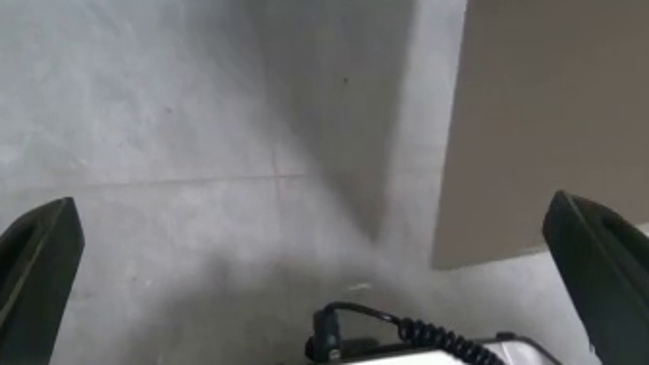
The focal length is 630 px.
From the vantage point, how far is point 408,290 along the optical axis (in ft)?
2.726

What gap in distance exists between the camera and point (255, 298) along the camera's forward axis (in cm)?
76.8

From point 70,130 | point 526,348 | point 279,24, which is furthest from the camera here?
point 279,24

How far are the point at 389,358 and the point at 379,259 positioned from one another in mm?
286

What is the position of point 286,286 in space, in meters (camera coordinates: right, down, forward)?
(-0.049, 0.131, 0.784)

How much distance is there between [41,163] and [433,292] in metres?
0.520

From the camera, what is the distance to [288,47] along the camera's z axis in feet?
2.797

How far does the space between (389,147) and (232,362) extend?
13.74 inches

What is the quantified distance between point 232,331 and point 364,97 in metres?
0.355

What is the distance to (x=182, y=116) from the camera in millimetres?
790

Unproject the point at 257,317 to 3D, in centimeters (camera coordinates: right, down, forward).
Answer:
(-8.3, 16.6, 76.4)

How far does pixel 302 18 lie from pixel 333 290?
0.364 metres

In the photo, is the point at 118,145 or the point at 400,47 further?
the point at 400,47

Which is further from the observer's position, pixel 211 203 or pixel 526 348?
pixel 211 203

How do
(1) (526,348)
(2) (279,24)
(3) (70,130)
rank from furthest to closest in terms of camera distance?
(2) (279,24), (3) (70,130), (1) (526,348)

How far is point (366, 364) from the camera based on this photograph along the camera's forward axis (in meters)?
0.541

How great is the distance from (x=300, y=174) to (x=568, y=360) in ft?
1.477

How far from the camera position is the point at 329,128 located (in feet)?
2.774

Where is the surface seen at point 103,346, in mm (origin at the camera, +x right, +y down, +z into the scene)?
(-258, 190, 701)

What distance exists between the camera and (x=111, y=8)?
2.594 ft

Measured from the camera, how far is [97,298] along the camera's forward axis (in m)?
0.711

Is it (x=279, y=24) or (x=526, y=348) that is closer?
(x=526, y=348)

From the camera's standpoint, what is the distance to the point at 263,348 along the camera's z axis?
2.487 ft
